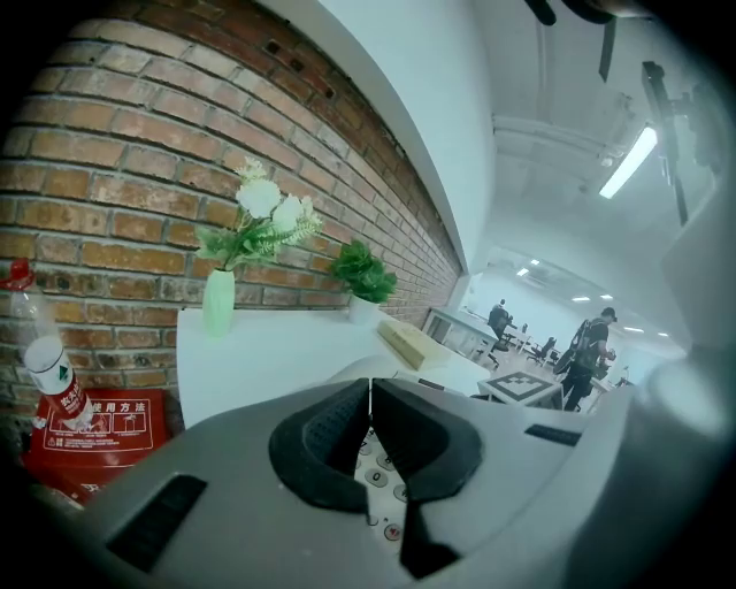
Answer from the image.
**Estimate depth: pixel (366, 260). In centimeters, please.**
The range from the camera to pixel (366, 260) is 49.6 centimeters.

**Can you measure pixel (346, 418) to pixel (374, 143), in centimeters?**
Straight-line distance, pixel (346, 418) to pixel (374, 143): 71.2 centimeters.

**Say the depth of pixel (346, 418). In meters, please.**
The camera is separated from pixel (346, 418) by 0.081 meters.

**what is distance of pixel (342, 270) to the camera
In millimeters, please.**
From the lens, pixel (342, 270) is about 497 millimeters away.

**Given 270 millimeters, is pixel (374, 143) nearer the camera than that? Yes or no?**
no

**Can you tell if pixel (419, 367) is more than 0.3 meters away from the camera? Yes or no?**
yes

